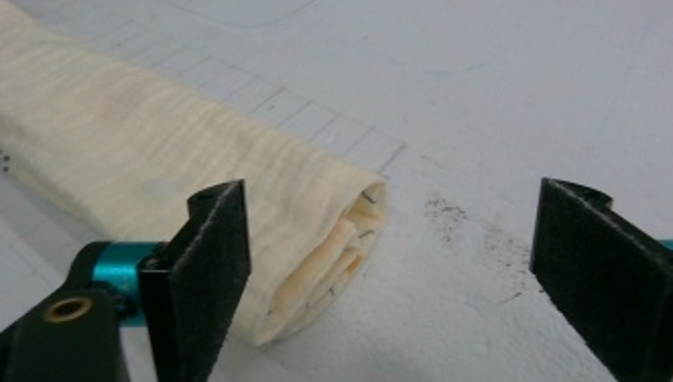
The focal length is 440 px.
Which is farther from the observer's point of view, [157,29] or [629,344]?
[157,29]

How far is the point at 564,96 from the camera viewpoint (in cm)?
23.6

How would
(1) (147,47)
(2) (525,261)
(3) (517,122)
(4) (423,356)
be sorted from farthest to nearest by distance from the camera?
(1) (147,47) → (3) (517,122) → (2) (525,261) → (4) (423,356)

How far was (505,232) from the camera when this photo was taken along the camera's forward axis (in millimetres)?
176

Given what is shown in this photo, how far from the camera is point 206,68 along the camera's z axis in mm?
260

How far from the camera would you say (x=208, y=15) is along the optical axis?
30.5 centimetres

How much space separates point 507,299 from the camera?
156 mm

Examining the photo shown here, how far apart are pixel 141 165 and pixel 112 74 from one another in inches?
2.60

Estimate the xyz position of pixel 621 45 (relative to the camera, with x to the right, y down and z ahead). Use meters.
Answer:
(0.177, -0.090, 0.269)

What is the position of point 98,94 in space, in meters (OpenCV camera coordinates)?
(-0.109, -0.044, 0.205)

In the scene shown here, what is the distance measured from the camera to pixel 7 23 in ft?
0.822

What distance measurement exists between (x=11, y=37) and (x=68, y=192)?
0.130 meters

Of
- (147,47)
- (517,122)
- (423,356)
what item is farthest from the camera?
(147,47)

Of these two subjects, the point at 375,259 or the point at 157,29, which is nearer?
the point at 375,259

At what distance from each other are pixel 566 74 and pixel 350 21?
0.138m

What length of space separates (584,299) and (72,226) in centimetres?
18.5

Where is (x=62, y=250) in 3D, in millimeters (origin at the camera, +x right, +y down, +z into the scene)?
(-107, 23, 174)

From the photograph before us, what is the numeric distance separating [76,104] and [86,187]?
54 mm

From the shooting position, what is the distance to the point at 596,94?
236 mm

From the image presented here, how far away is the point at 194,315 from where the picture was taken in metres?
0.074

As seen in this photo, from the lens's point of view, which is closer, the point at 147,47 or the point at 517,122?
the point at 517,122

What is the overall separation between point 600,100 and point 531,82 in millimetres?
37

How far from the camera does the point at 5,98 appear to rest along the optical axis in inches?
7.92
